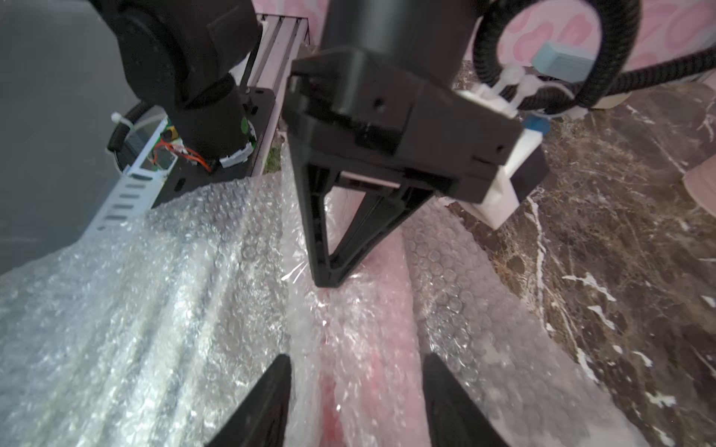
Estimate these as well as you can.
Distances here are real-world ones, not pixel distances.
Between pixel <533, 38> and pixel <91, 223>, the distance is 680 millimeters.
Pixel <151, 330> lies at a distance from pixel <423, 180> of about 206 millimeters.
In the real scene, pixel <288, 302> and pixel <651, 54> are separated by 749 millimeters, point to point.
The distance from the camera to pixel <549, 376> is 180 millimeters.
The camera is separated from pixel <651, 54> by 464 millimeters.
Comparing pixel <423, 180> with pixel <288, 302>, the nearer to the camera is pixel <423, 180>.
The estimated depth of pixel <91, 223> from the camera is 211 millimeters.
